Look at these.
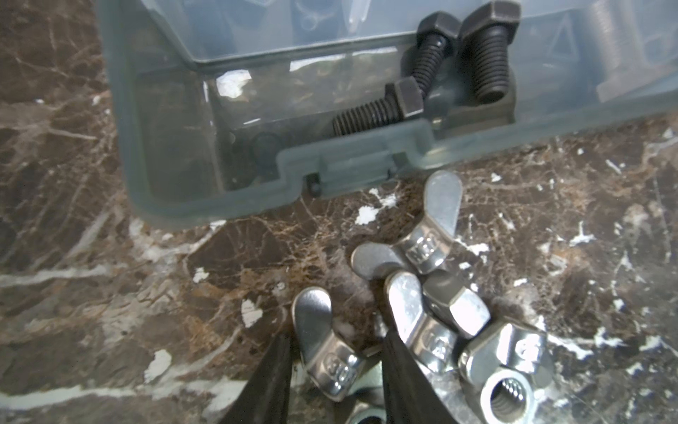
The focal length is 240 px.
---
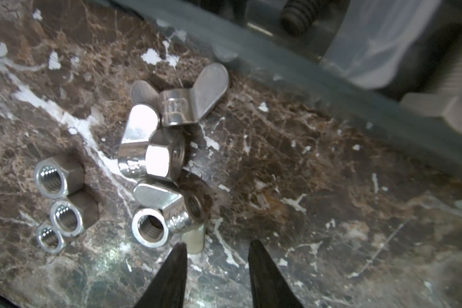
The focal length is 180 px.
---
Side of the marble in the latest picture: right.
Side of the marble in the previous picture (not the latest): left.
